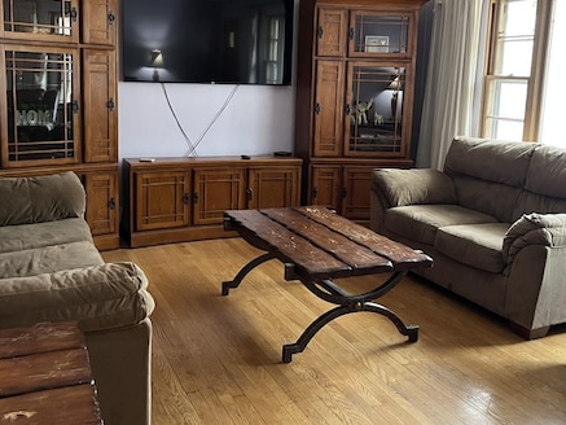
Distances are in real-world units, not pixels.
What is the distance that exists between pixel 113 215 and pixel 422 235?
2316 mm

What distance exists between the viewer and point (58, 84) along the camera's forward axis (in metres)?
4.26

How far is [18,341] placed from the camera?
1689 mm

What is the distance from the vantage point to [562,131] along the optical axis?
4407 mm

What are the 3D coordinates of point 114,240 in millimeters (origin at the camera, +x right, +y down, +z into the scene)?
(-1288, 210, 4676)

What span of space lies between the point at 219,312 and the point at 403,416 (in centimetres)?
134

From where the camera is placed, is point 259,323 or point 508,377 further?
point 259,323

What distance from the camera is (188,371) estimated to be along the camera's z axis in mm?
2831

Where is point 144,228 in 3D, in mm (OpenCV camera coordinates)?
(-1076, 123, 4736)

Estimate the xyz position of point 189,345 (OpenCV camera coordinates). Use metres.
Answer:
(-0.47, 0.67, 3.09)

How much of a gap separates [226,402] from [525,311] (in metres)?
1.70

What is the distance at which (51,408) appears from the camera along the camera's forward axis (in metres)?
1.38

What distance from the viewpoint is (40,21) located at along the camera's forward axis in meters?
4.10

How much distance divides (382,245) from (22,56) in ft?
9.05

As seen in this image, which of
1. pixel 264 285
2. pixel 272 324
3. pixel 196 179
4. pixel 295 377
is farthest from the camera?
pixel 196 179

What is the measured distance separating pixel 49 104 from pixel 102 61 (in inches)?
19.1

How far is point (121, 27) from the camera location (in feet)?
15.5

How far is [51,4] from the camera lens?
4.11 meters

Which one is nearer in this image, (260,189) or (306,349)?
(306,349)

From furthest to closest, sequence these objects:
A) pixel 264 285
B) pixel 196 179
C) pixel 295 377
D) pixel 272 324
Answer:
pixel 196 179
pixel 264 285
pixel 272 324
pixel 295 377

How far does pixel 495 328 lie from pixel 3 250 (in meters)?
2.67

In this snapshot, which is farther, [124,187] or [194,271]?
[124,187]

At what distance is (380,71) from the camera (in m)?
5.19
